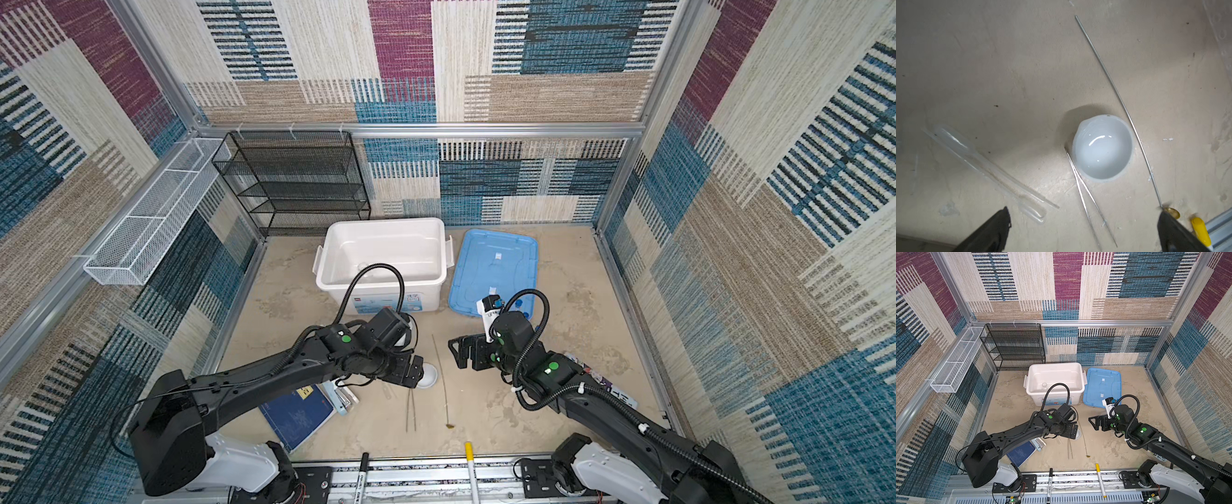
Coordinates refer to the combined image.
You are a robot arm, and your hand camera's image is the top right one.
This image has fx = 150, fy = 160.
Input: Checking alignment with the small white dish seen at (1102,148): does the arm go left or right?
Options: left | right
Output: right
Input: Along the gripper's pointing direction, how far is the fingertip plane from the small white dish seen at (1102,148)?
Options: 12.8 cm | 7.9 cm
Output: 7.9 cm
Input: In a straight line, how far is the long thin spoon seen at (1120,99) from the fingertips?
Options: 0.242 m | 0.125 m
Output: 0.125 m
